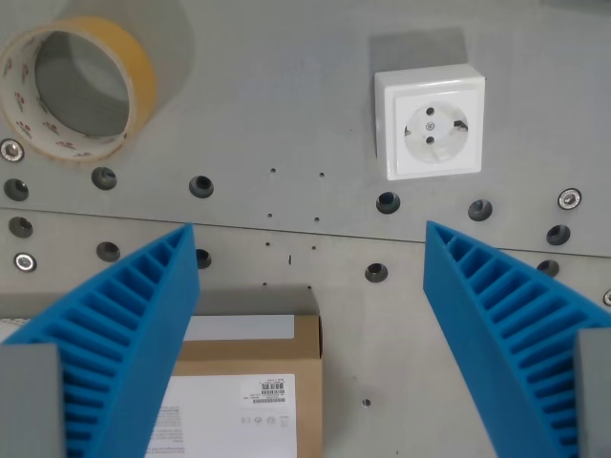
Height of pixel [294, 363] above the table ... 2.5 inches
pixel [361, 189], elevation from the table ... 0.0 inches
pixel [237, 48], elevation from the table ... 0.0 inches
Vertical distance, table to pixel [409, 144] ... 1.8 inches
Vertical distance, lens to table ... 15.9 inches
